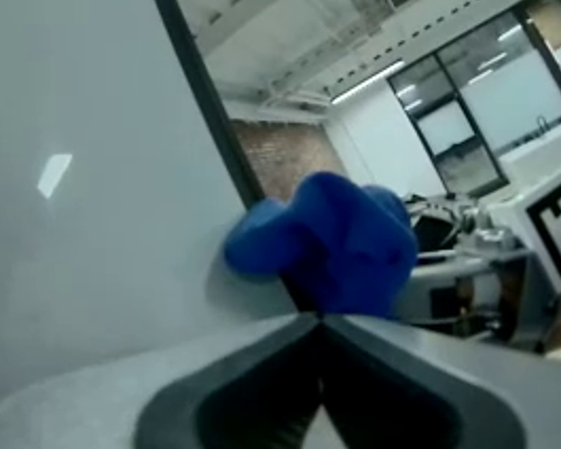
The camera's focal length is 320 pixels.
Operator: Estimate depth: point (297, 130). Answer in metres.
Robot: about 4.258m
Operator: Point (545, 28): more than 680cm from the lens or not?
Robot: no
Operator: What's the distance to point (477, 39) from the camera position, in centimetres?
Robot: about 380.8cm
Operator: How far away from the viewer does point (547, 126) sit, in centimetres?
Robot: about 374.7cm
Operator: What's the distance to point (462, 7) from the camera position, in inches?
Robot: about 141.4in
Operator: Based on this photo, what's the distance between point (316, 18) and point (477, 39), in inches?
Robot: about 120.6in
